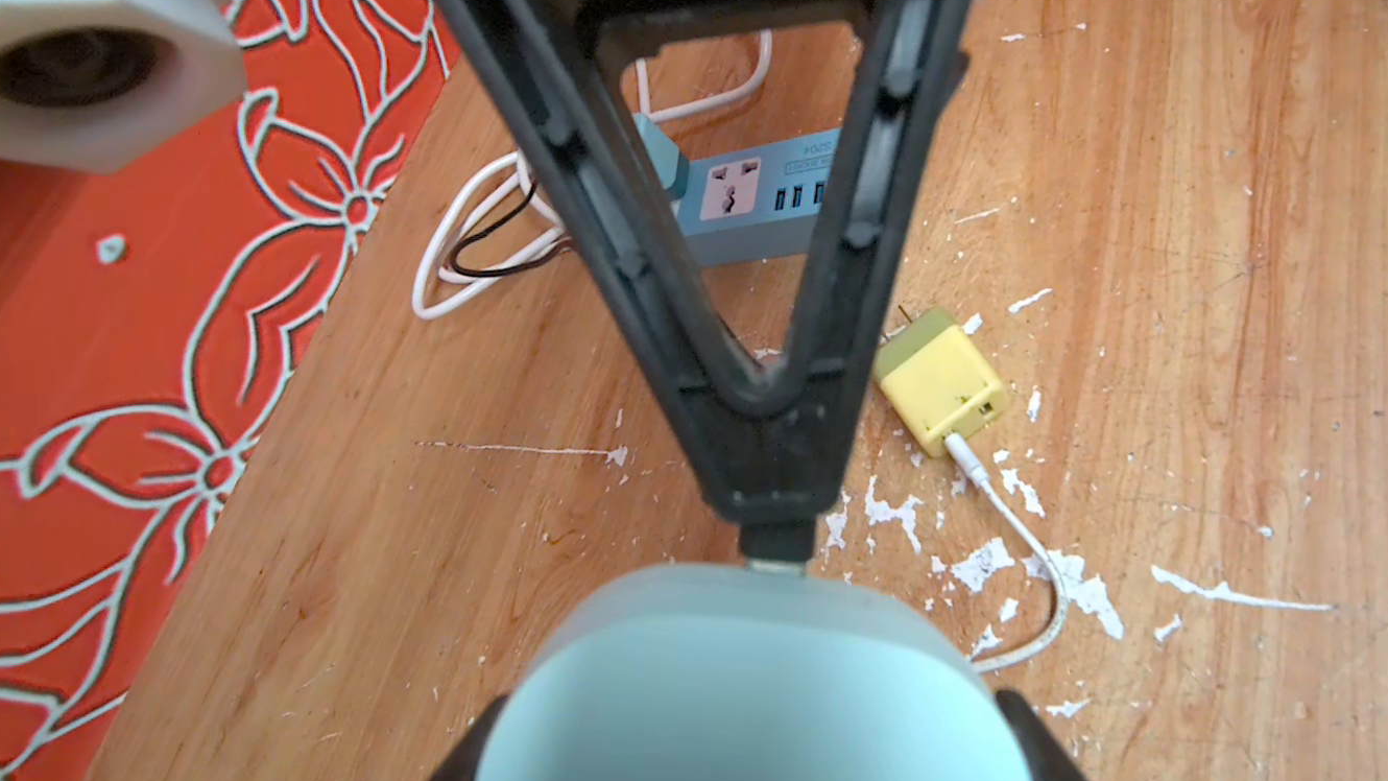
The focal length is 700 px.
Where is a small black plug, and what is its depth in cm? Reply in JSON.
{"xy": [770, 543], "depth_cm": 8.6}
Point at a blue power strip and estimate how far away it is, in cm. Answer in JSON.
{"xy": [752, 205], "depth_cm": 36.8}
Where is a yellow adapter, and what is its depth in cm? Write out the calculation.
Position in the image: (941, 385)
Edge pixels: (899, 330), (976, 434)
Size in pixels = √((976 − 899)² + (434 − 330)²) = 129 px
Physical size ≈ 5.0 cm
Distance = focal length × physical size / size in pixels = 700 × 5.0 / 129 = 27.1 cm
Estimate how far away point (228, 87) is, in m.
0.092
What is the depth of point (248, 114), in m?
0.570
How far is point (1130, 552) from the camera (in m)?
0.253
